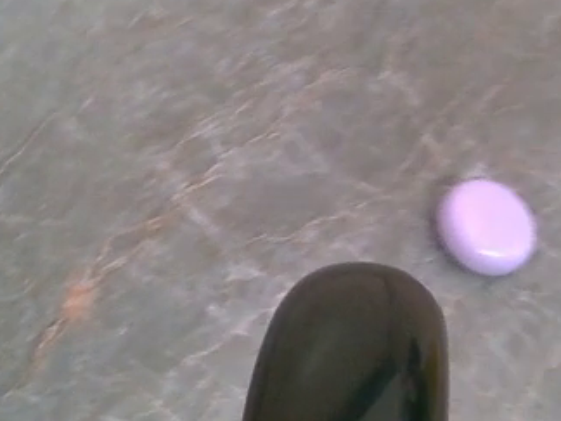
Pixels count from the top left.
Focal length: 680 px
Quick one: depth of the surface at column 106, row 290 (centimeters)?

Roughly 26.6 centimeters.

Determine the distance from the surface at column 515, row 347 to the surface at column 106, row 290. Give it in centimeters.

Approximately 18.3 centimeters.

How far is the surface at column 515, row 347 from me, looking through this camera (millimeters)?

Roughly 306 millimeters.

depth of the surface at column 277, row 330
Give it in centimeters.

Approximately 7.1 centimeters.

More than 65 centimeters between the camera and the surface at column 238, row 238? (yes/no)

No

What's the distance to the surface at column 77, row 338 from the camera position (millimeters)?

It's about 253 millimeters away.

